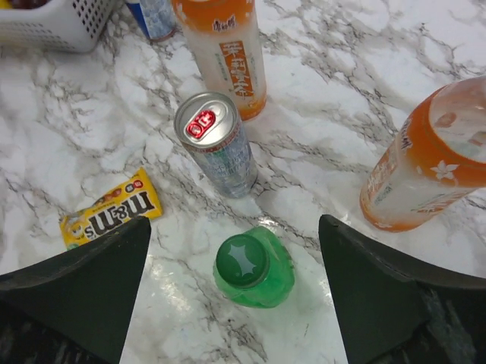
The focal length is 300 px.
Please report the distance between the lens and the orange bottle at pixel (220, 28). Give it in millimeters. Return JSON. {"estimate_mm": 234}
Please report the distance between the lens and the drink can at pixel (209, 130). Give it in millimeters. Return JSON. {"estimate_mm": 228}
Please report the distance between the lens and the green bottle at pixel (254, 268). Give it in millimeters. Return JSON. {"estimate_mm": 161}
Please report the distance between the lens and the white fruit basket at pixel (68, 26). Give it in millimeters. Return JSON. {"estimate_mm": 392}
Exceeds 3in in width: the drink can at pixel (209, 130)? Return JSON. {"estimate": false}
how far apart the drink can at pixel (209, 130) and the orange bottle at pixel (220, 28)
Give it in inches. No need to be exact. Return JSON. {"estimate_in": 3}
